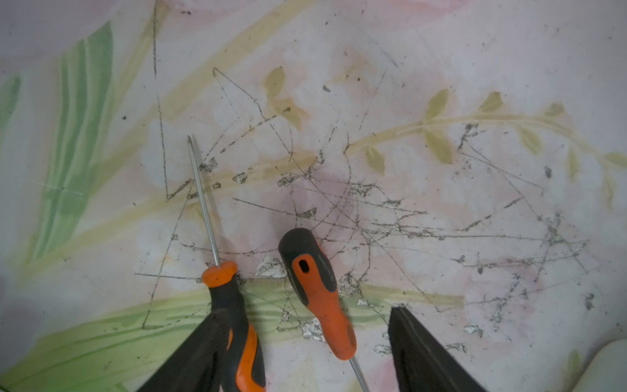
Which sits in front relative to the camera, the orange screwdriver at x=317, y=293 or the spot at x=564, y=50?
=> The orange screwdriver at x=317, y=293
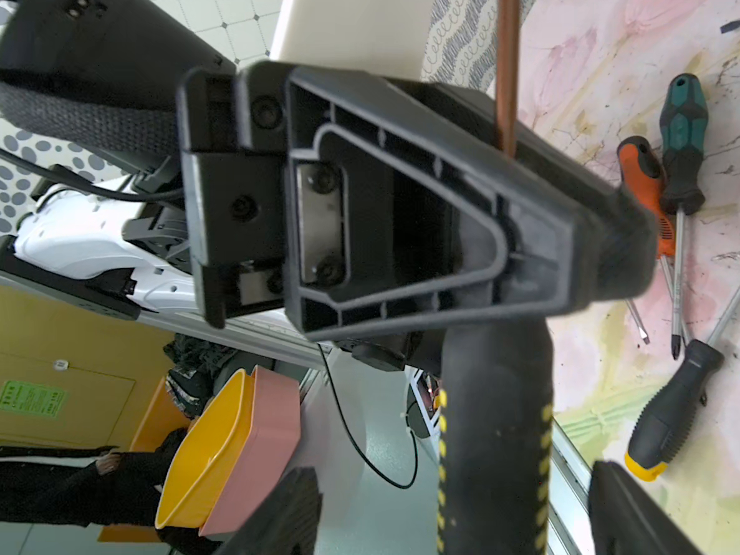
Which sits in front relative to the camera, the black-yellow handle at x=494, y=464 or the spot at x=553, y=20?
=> The black-yellow handle at x=494, y=464
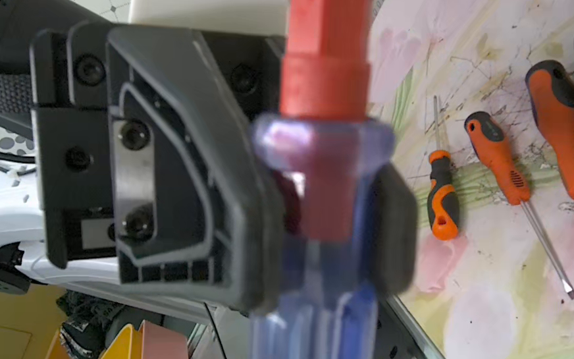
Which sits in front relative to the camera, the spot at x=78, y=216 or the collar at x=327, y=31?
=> The collar at x=327, y=31
